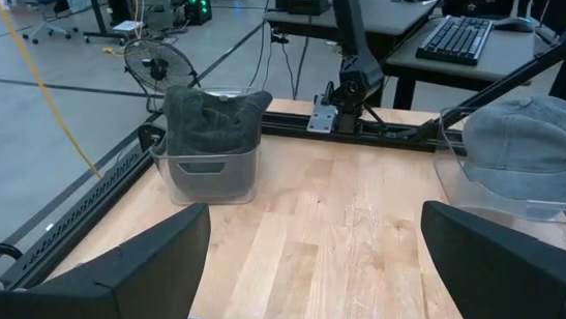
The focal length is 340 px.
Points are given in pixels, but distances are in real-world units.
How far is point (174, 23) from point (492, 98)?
506.1cm

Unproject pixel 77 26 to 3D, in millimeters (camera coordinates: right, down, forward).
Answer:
(-2974, -1919, 4735)

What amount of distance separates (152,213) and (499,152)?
0.528 m

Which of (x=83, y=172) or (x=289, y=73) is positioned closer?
(x=83, y=172)

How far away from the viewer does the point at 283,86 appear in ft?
10.094

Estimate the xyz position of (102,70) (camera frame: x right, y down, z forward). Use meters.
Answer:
(-1.940, -0.952, 3.554)

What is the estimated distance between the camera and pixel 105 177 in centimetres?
60.7

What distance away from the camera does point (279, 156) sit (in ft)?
2.222

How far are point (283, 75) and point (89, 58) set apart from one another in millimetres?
2372

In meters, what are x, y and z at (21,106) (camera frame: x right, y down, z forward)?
(-2.297, -0.467, 2.882)

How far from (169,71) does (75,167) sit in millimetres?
987

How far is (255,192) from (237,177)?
0.063 m

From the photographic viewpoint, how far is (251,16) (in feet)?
17.316

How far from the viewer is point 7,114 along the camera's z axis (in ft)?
9.041

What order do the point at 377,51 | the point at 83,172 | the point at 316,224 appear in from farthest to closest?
the point at 83,172
the point at 377,51
the point at 316,224

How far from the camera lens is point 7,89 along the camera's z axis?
3173 millimetres

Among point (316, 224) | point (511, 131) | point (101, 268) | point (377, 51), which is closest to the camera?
point (101, 268)

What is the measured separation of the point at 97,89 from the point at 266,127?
3.020 meters

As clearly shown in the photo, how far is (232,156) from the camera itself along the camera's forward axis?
497 mm

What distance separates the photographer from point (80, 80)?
131.55 inches

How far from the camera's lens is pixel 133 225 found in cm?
52.8

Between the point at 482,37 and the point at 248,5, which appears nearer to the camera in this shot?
the point at 482,37

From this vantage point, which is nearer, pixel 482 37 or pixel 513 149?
pixel 513 149
